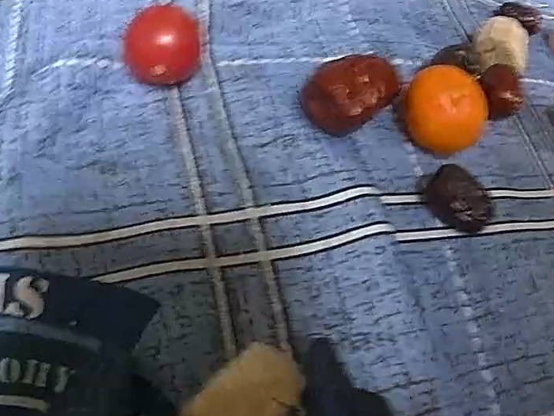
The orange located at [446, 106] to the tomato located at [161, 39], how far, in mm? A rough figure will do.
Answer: 104 mm
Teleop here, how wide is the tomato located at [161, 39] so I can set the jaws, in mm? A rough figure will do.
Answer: 27 mm
